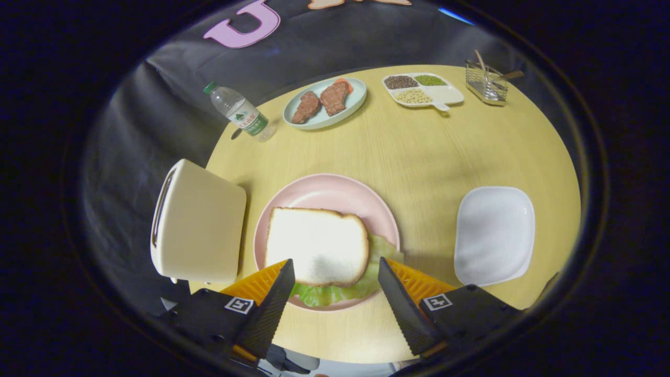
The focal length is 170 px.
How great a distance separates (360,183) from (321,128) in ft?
0.663

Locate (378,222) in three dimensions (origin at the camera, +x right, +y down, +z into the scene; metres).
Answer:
(0.047, 0.037, 0.200)

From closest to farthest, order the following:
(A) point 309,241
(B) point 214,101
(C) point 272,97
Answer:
(A) point 309,241, (B) point 214,101, (C) point 272,97

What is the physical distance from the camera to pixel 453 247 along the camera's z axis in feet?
0.551

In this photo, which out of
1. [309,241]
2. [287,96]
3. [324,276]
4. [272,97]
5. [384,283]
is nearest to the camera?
[384,283]

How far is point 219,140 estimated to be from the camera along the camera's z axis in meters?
0.551

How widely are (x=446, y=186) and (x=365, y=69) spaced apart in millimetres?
604

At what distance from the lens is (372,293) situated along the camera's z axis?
0.520ft

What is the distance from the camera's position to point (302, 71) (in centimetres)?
48.5

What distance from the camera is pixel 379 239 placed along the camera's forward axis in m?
0.185

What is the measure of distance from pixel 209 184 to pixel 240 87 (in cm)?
60.8

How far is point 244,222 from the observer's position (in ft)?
0.988

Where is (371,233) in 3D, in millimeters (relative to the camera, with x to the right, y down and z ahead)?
(37, 51, 197)

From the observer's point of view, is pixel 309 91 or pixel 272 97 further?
pixel 272 97

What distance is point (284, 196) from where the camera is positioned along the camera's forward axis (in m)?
0.256

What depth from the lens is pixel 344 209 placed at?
229 mm

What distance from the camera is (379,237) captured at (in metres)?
0.186

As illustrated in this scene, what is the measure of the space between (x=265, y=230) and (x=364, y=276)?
16.9 cm

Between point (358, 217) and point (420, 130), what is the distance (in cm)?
20.1

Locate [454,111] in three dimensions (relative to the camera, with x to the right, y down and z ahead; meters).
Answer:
(0.225, -0.190, 0.242)

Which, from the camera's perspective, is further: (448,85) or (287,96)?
(287,96)

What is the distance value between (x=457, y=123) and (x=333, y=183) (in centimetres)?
25.6

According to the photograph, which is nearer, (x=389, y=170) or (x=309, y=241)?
(x=309, y=241)
